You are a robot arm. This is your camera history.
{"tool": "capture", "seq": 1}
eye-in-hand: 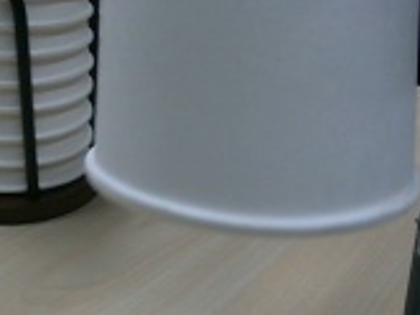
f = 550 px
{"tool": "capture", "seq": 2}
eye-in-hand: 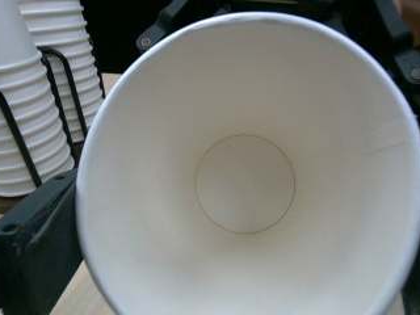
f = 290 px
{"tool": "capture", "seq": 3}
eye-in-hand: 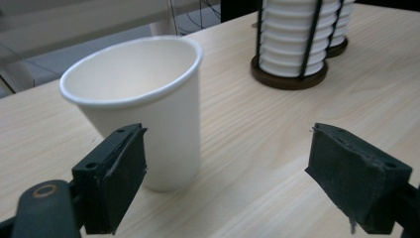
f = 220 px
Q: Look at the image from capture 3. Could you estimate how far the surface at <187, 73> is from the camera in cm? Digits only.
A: 11
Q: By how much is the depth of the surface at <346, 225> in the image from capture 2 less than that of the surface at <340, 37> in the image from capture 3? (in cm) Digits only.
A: 24
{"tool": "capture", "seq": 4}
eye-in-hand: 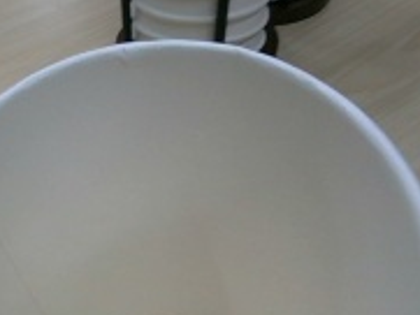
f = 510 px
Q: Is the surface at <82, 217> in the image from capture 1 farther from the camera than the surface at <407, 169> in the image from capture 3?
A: yes
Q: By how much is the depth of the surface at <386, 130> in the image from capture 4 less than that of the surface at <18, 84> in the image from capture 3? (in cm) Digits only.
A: 97
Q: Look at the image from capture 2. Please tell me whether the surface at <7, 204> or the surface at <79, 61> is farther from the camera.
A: surface at <79, 61>
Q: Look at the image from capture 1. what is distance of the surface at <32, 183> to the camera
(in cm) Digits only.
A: 28
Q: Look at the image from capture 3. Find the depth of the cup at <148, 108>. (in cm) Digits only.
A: 11
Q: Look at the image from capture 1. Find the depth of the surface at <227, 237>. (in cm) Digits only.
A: 29
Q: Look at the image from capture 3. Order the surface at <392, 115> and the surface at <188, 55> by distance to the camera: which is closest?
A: surface at <188, 55>
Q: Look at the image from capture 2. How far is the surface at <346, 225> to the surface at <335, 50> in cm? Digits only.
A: 5
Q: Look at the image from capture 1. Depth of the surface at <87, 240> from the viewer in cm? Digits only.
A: 28
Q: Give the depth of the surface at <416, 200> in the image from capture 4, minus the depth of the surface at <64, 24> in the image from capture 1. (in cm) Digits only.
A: -19
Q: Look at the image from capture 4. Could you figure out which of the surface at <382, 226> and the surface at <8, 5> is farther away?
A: surface at <8, 5>
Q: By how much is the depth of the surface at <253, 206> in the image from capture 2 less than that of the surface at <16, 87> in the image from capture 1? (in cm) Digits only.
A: 14
